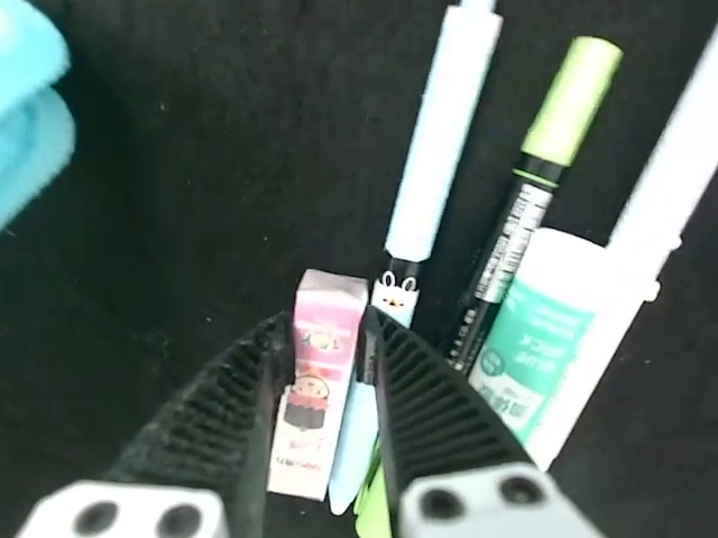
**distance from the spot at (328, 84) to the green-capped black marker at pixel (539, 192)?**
Estimated: 5.5 cm.

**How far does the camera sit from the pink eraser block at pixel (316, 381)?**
Somewhere near 13.2 cm.

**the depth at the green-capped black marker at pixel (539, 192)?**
Depth: 11.9 cm.

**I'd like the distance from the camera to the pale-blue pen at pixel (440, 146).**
Estimated at 11.6 cm.

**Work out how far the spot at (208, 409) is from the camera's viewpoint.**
Maybe 9.9 cm.

